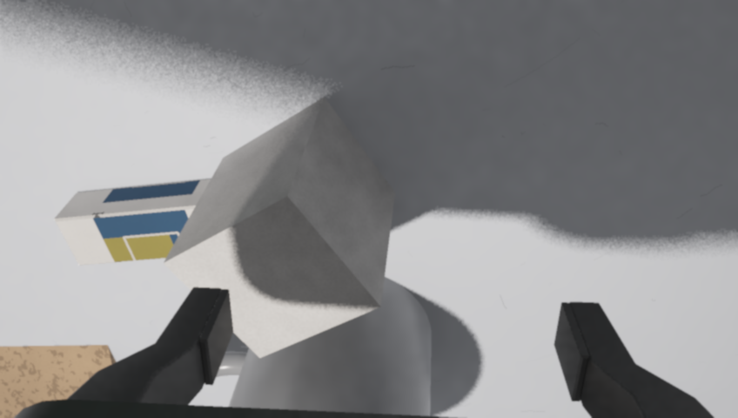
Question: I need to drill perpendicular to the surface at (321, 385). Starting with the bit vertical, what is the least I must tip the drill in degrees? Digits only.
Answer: 89

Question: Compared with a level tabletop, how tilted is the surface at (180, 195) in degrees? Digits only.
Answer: 90

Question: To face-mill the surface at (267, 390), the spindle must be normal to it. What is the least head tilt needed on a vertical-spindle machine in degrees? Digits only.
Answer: 89

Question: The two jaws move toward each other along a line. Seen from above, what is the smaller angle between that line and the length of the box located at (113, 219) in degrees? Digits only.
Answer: 10

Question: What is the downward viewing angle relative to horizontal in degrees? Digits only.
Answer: 55

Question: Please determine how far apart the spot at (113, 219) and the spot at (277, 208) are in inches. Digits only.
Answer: 4

